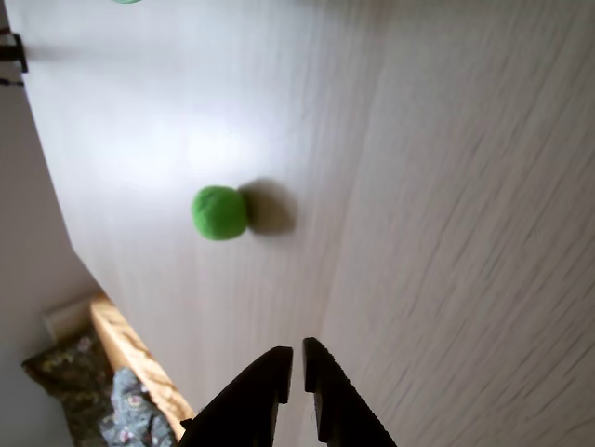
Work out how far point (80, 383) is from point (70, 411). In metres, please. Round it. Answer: Roughly 0.12 m
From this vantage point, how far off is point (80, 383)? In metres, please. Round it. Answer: Roughly 2.05 m
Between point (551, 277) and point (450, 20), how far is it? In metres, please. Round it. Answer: Roughly 0.08 m
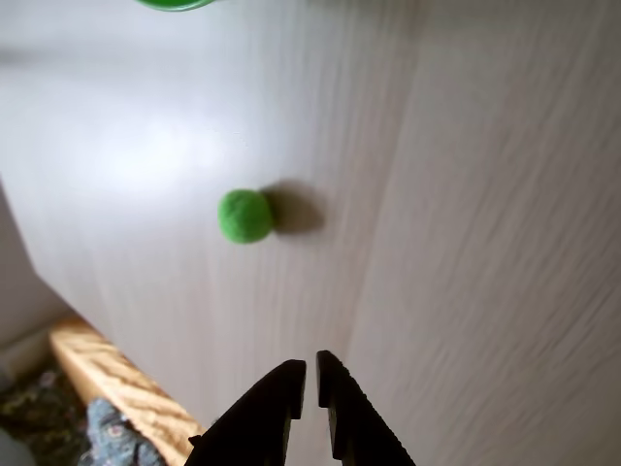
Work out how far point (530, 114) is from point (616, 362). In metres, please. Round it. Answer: Roughly 0.12 m
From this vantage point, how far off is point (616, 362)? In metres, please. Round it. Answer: Roughly 0.22 m
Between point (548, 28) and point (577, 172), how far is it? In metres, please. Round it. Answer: Roughly 0.05 m
